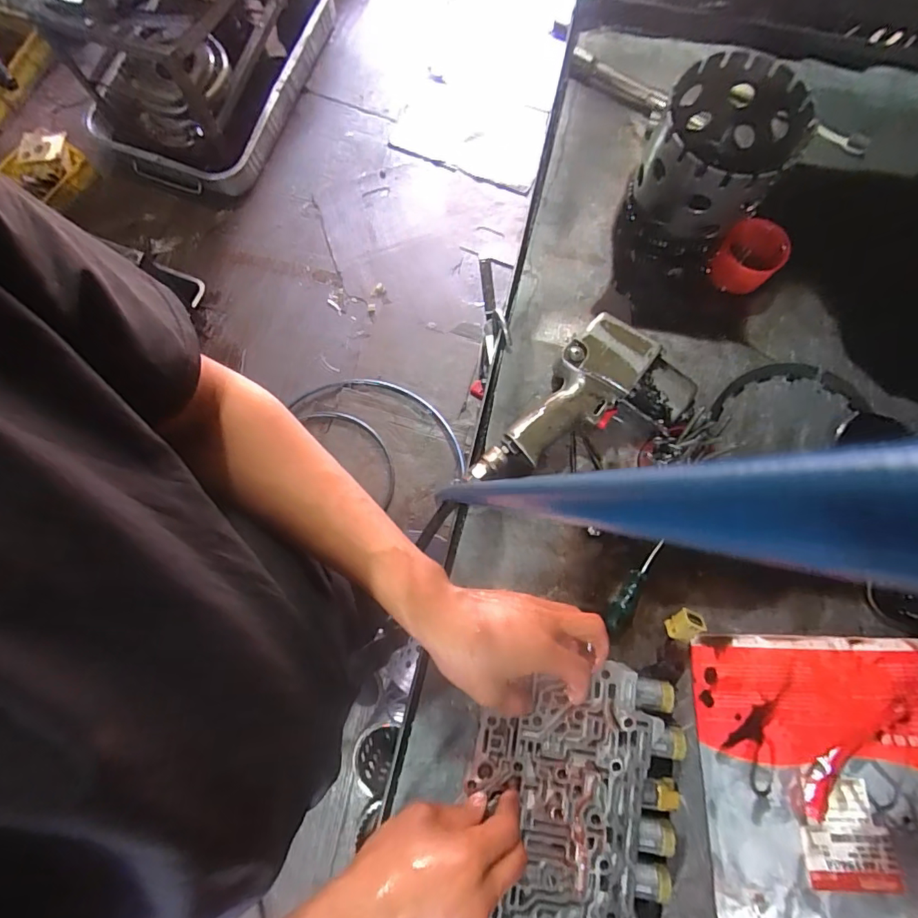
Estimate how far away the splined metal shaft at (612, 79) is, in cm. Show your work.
Endpoints: (570, 58), (664, 110)
Real size ≈ 13.7 cm
Size in pixels = √((664 − 570)² + (110 − 58)²) = 107 px
Focal length ≈ 490 px
Depth = focal length × real size ÷ size in pixels = 490 × 13.7 ÷ 107 = 62.7 cm
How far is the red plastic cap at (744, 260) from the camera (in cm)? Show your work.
Endpoints: (715, 288), (779, 225)
Real size ≈ 10.2 cm
Size in pixels = √((779 − 715)² + (288 − 225)²) = 90 px
Depth = focal length × real size ÷ size in pixels = 490 × 10.2 ÷ 90 = 55.5 cm
